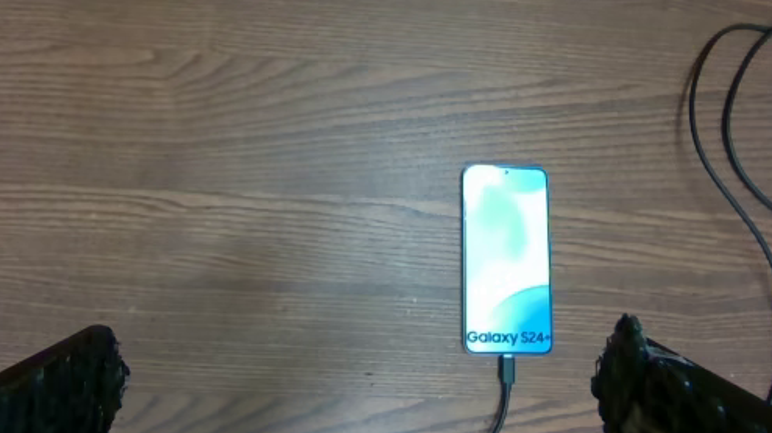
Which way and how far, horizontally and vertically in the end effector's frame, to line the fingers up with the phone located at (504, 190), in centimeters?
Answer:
The sideways and vertical offset from the gripper's axis to the phone located at (504, 190) is 11.8 centimeters right and 13.3 centimeters down.
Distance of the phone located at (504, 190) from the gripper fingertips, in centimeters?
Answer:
The fingertips are 36.6 centimeters from the phone located at (504, 190).
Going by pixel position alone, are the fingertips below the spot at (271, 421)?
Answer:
No.
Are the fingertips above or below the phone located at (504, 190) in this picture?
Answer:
The fingertips appear below the phone located at (504, 190) in the picture.
